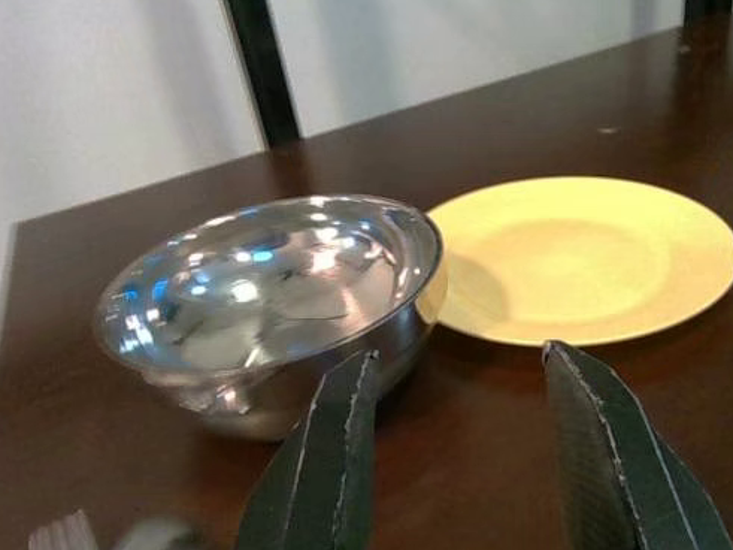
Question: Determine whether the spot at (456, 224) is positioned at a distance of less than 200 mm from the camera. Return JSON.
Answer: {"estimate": false}

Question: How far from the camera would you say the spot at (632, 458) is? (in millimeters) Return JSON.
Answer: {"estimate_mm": 73}

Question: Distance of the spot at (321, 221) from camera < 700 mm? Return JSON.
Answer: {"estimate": true}

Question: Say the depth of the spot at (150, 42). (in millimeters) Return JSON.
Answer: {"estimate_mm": 803}

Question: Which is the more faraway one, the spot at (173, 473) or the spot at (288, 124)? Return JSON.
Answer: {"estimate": "spot at (288, 124)"}

